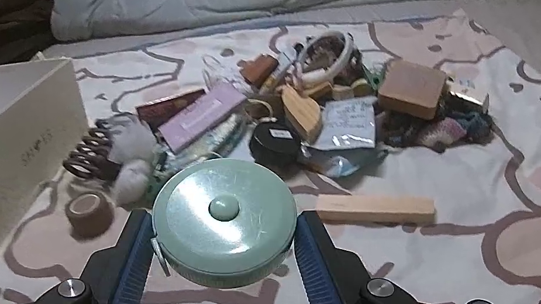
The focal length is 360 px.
<question>Suppose a person claims the wooden block at (x=340, y=209) is farther from the lens than the round mint-green tape measure at (x=227, y=214). Is that person wrong or right?</question>
<answer>right</answer>
<question>If I poke the white box at (x=25, y=114) on its right side, will it slide toward the centre of the photo?</question>
<answer>no</answer>
<question>If you removed whichever of the round mint-green tape measure at (x=227, y=214) or the wooden block at (x=340, y=209) is further left in the image, which would remain?</question>
<answer>the wooden block</answer>
